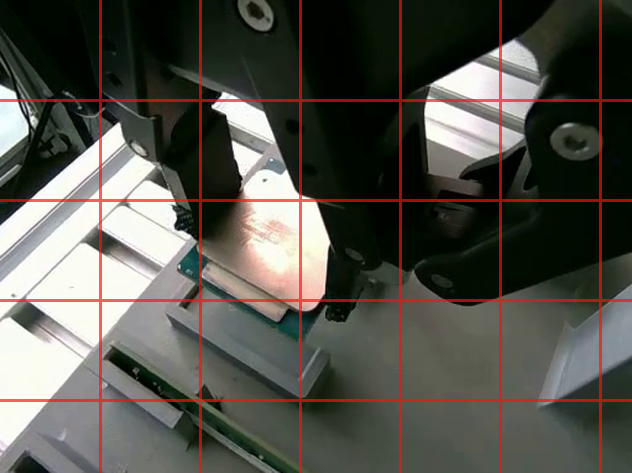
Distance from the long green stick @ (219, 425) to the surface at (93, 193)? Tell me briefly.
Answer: Straight line: 129 mm.
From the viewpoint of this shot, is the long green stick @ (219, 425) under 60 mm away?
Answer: no
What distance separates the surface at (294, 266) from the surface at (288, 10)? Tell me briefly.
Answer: Around 91 mm, point to point.
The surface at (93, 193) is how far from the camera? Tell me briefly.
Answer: I'd say 219 mm.
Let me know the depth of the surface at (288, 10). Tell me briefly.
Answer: About 58 mm from the camera.
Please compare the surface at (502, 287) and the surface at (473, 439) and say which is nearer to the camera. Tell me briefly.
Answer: The surface at (502, 287) is closer.
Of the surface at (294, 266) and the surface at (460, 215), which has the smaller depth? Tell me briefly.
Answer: Should be the surface at (460, 215).
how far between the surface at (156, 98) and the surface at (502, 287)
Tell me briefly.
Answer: approx 79 mm
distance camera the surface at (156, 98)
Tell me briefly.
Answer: That's 96 mm.
